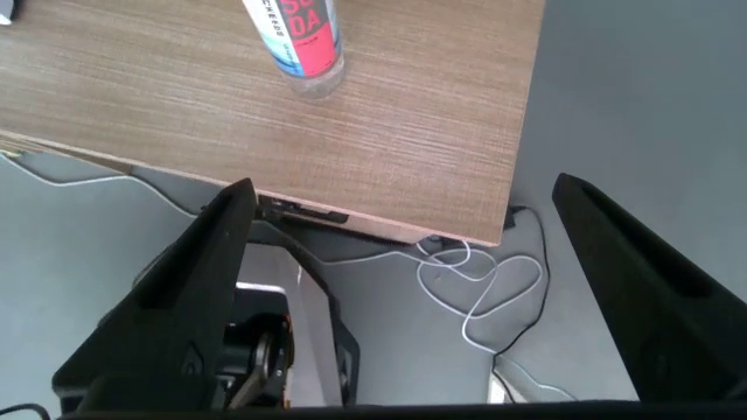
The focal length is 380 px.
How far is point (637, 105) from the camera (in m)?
1.140
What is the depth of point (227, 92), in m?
0.363
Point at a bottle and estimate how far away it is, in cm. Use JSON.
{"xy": [294, 22], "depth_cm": 24.1}
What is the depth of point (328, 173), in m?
0.352
